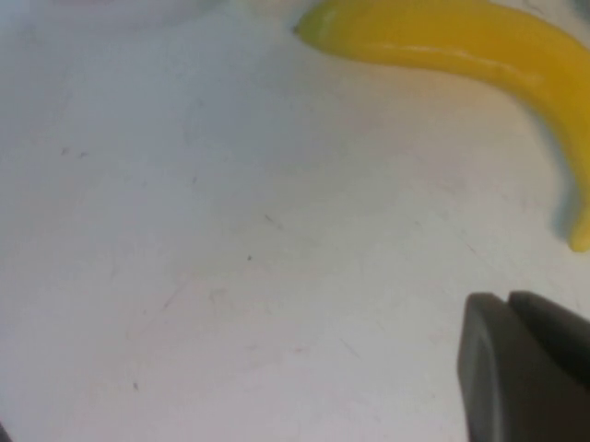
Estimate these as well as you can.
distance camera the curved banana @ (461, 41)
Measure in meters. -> 0.304
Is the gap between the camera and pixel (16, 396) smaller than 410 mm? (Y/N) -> Y
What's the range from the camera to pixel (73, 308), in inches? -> 12.6
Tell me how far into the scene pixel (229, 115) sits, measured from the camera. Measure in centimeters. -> 33.3
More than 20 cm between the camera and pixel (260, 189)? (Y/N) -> Y
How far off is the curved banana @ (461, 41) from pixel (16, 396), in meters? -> 0.314
